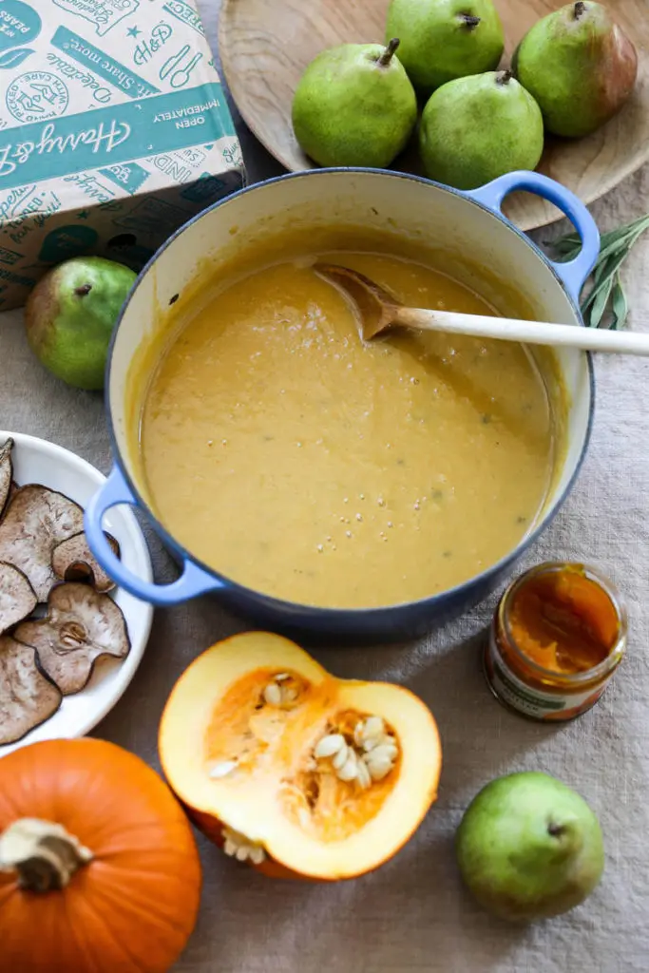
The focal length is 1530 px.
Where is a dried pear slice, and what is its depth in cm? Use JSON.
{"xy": [76, 635], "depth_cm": 88.0}
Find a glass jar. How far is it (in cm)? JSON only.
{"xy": [556, 640], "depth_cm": 85.8}
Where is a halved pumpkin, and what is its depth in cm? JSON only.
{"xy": [296, 759], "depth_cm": 82.6}
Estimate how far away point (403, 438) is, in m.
0.881
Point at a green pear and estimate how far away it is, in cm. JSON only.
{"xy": [529, 847], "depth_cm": 78.8}
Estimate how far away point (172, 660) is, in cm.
89.3
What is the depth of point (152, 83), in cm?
92.4
